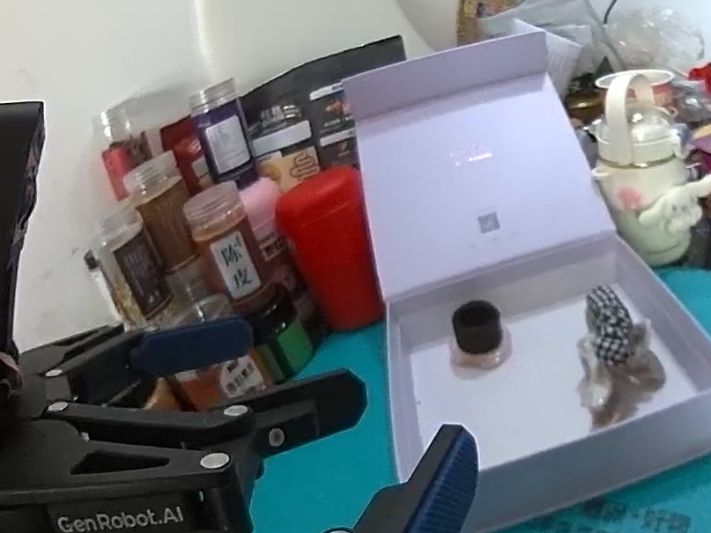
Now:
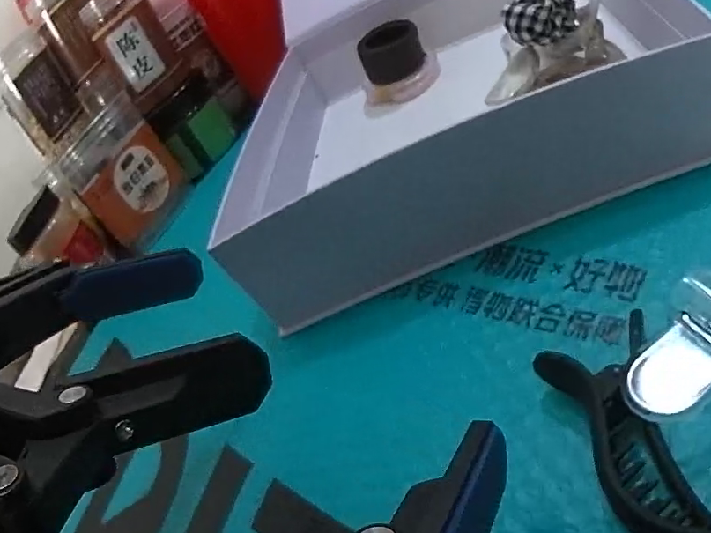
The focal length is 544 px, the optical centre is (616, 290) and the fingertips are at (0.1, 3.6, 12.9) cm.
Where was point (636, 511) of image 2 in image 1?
out of view
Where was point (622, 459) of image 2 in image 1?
out of view
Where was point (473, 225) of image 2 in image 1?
[581, 488]
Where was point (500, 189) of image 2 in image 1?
[601, 470]
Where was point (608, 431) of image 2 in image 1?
out of view
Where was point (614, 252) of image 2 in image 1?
[669, 505]
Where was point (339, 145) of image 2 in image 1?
[437, 398]
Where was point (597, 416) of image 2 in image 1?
out of view
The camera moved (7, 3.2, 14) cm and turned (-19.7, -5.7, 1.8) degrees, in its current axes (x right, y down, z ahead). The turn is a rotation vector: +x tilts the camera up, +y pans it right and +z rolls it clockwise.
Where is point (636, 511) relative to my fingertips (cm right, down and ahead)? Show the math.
Match in image 1: out of view, so can't triangulate
Depth ~ 13.0 cm
Right of the camera ~ 0.5 cm
Down from the camera ~ 5.6 cm
From the fingertips = (right, down, depth) - fingertips = (0.5, 5.6, 13.0) - (0.1, 3.6, 12.9) = (0.4, 2.0, 0.1) cm
Would closing now pinch that exact spot? no
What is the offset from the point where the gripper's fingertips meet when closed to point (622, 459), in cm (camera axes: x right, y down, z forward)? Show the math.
Match in image 1: out of view, so can't triangulate
Depth ~ 14.6 cm
Right of the camera ~ 0.2 cm
Down from the camera ~ 4.7 cm
From the fingertips = (right, down, depth) - fingertips = (0.2, 4.7, 14.6) - (0.1, 3.6, 12.9) = (0.1, 1.1, 1.7) cm
Would closing now pinch that exact spot? maybe
